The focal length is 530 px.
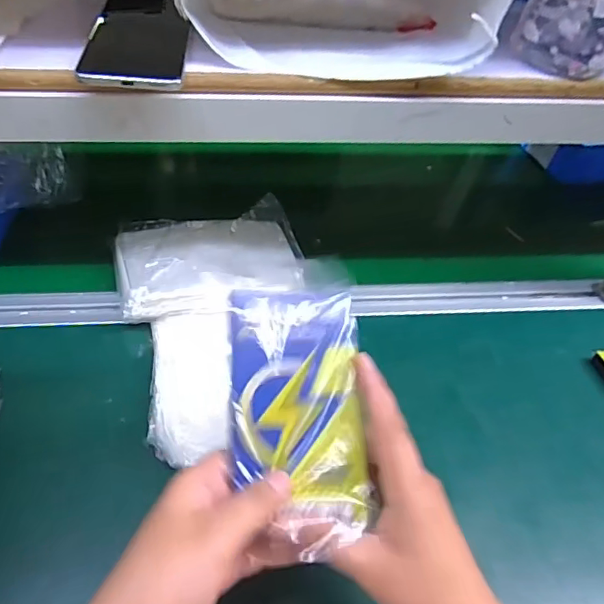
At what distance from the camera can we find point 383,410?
316 mm

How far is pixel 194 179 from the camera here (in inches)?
38.82

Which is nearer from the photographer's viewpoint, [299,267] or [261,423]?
[261,423]

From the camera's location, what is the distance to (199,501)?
278mm

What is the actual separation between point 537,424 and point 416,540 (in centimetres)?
27.4

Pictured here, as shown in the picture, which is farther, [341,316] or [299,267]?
[299,267]

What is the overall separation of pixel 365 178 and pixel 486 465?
23.36 inches

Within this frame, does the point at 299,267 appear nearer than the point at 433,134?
No

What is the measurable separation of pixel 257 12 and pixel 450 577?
17.00 inches

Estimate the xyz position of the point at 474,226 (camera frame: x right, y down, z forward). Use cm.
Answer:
(30.1, -14.0, 104.1)

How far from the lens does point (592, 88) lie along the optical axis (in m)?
0.48

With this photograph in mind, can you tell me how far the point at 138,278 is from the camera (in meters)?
0.49

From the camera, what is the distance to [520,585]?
0.43 meters

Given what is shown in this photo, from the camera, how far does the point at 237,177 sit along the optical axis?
0.98 meters

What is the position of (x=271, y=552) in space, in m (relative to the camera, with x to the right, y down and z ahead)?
(-0.020, 0.147, 0.319)

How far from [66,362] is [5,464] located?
10.2 cm

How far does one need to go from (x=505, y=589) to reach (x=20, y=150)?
0.54 meters

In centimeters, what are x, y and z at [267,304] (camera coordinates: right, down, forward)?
(-2.3, 0.1, 32.8)

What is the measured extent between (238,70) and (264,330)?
204 millimetres

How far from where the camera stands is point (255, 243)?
0.57m

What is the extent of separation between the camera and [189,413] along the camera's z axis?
0.44 meters

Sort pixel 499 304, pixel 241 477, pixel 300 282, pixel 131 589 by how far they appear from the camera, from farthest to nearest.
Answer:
pixel 499 304 > pixel 300 282 > pixel 241 477 > pixel 131 589

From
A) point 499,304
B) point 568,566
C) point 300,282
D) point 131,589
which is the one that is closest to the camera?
point 131,589
